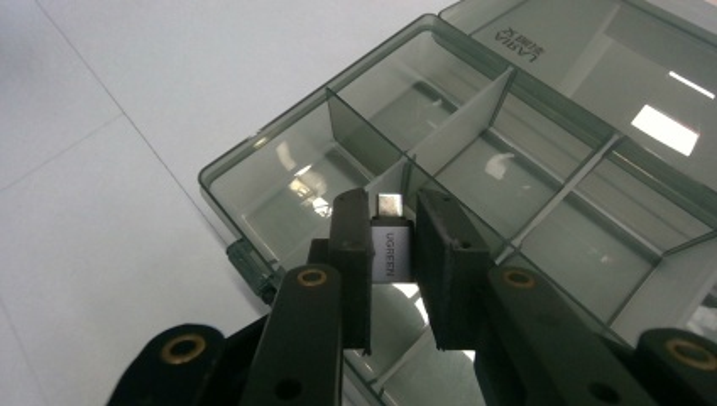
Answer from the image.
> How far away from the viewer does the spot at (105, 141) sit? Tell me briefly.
About 20.1 centimetres from the camera.
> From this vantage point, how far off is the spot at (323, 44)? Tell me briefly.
It's 22.3 centimetres away.
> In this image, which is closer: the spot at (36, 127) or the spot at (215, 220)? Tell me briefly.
The closer one is the spot at (215, 220).
